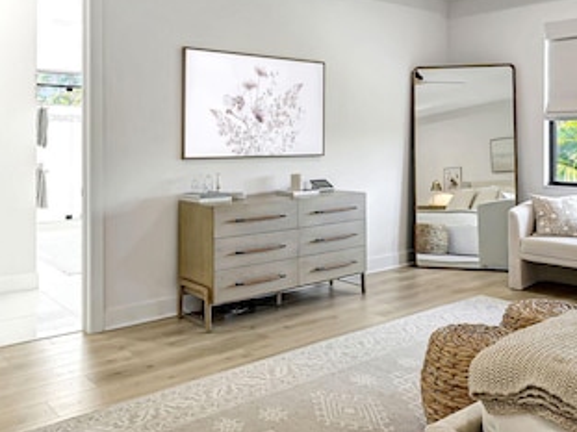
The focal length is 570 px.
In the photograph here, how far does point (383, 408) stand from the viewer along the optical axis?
281cm

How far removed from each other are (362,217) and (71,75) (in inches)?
225

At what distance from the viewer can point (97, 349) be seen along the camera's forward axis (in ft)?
11.4

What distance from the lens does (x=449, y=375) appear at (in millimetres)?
2382

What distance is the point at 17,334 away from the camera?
146 inches

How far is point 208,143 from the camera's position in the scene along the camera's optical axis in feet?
13.9

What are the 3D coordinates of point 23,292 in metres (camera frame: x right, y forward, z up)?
(-2.25, 4.71, -0.64)

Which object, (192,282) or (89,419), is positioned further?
(192,282)

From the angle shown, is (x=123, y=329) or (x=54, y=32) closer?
(x=123, y=329)

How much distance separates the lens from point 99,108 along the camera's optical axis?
11.8ft

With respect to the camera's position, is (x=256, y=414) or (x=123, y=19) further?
(x=123, y=19)

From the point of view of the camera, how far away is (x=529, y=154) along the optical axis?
18.6ft

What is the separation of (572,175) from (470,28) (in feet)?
5.82

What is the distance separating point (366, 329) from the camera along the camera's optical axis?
3.95m

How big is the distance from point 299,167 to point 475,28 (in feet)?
8.48

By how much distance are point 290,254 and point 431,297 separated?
1.28 m

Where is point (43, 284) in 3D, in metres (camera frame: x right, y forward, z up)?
(-2.20, 4.99, -0.61)

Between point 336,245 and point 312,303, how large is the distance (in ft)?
1.60

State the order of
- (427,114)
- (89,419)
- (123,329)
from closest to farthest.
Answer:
(89,419), (123,329), (427,114)

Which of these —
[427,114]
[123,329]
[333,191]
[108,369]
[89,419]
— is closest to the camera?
[89,419]

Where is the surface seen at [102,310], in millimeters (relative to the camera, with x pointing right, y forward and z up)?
(-1243, 3767, -622)

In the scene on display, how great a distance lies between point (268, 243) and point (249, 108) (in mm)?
1124

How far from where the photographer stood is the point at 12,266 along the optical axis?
468 cm
